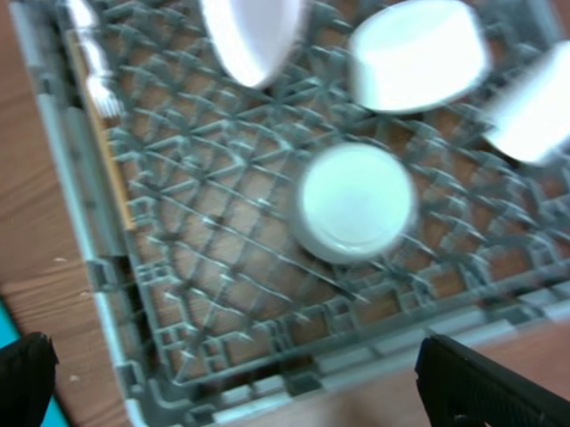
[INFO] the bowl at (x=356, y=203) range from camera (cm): 33.3
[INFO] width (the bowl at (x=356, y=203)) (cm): 10.7
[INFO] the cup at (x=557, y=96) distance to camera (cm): 35.5
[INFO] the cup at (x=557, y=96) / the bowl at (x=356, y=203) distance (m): 0.219
